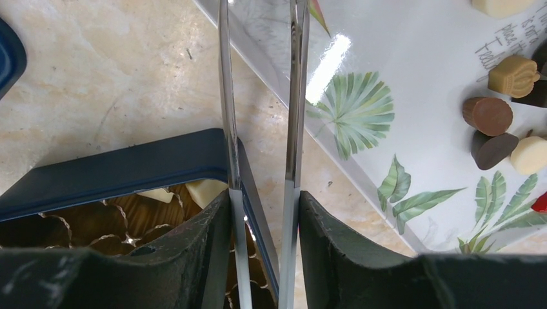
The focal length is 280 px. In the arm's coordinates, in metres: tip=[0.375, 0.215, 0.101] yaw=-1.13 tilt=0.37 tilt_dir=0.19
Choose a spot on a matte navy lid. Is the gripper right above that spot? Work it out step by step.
Matte navy lid: pixel (12, 49)
Spot straight below the gripper: (258, 131)
Gap right in the image ≈ -0.148 m
Gap up in the image ≈ 0.063 m
Image right, in the arm's axes = (cos(yaw), sin(yaw)) = (cos(-1.13), sin(-1.13)) = (0.427, -0.904)
Image up, in the arm's axes = (-sin(yaw), cos(yaw)) = (0.904, 0.427)
Move = gap right × image right + gap up × image up = -0.148 × (0.427, -0.904) + 0.063 × (0.904, 0.427) = (-0.006, 0.161) m
New position = tip + move = (0.375, 0.215) + (-0.006, 0.161) = (0.369, 0.376) m
Length of the move = √((-0.006)² + 0.161²) = 0.161 m
Lined up (within 0.02 m)? 0.161 ≥ 0.02, so no
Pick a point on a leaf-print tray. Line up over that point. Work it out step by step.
Leaf-print tray: pixel (405, 55)
Spot straight below the gripper: (258, 131)
Gap right in the image ≈ 0.100 m
Gap up in the image ≈ 0.060 m
Image right, in the arm's axes = (cos(yaw), sin(yaw)) = (cos(-1.13), sin(-1.13)) = (0.427, -0.904)
Image up, in the arm's axes = (-sin(yaw), cos(yaw)) = (0.904, 0.427)
Move = gap right × image right + gap up × image up = 0.100 × (0.427, -0.904) + 0.060 × (0.904, 0.427) = (0.097, -0.065) m
New position = tip + move = (0.375, 0.215) + (0.097, -0.065) = (0.472, 0.150) m
Length of the move = √(0.097² + (-0.065)²) = 0.117 m
Lined up before moving (within 0.02 m)? 0.117 ≥ 0.02, so no
